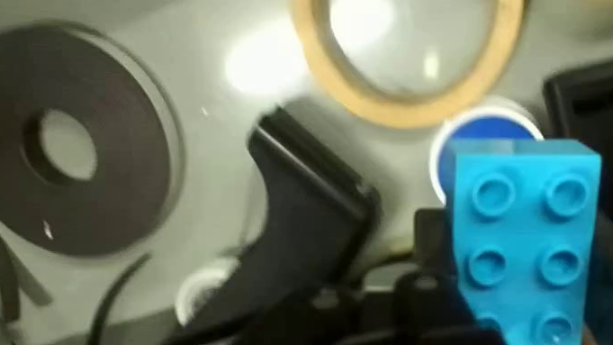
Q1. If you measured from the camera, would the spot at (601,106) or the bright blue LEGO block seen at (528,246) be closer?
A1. Going with the bright blue LEGO block seen at (528,246).

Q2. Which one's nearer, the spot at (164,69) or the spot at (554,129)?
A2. It looks like the spot at (554,129) is nearer.

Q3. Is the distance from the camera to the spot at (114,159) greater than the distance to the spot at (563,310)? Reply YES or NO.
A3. YES

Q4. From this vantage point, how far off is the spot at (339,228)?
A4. It's roughly 302 mm from the lens.

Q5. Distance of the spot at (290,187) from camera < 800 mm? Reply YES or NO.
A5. YES

